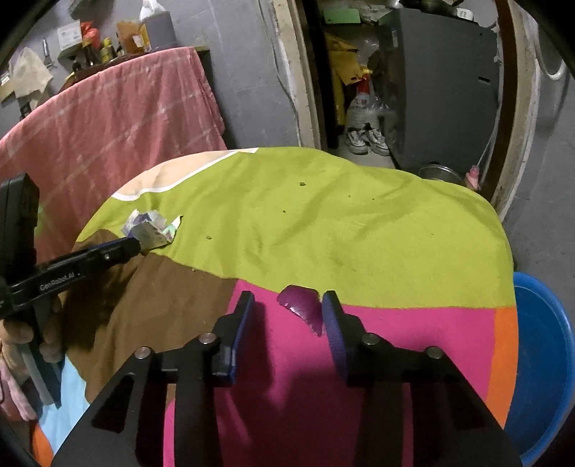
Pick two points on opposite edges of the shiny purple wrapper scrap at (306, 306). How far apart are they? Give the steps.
Real span ≈ 1.8 cm
Edges: (298, 316), (318, 292)
Apparent span = √((318 - 298)² + (316 - 292)²) = 31 px
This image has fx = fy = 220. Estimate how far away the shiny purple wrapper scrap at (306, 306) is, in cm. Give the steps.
Distance = focal length × real span / apparent span = 220 × 1.8 / 31 = 12.8 cm
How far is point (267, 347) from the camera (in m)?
0.110
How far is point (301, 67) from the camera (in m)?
0.446
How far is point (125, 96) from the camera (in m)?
0.257
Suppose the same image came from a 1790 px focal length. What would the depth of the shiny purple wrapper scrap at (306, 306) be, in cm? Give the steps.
Distance = focal length × real span / apparent span = 1790 × 1.8 / 31 = 103.9 cm
